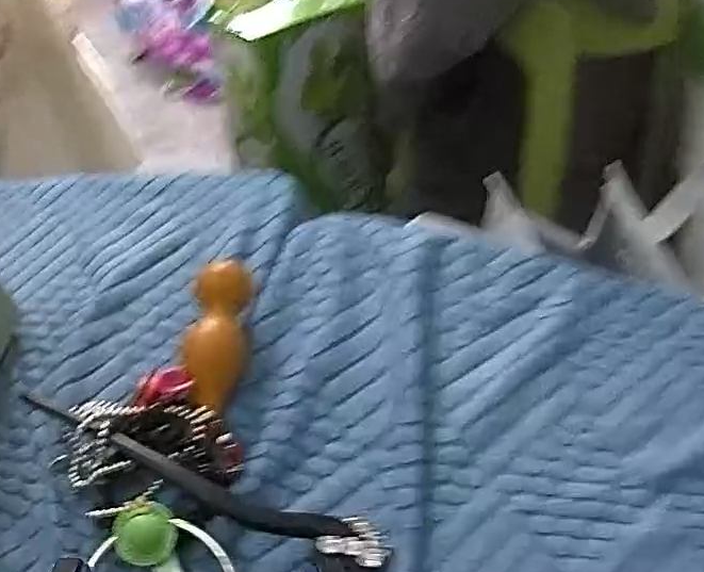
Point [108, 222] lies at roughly 375 millimeters from the camera.
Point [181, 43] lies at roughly 1233 millimeters from the camera.
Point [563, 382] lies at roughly 289 millimeters from the camera.
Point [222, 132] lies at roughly 1146 millimeters from the camera.
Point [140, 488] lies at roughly 248 millimeters from the camera.
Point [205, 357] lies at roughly 270 millimeters from the camera.
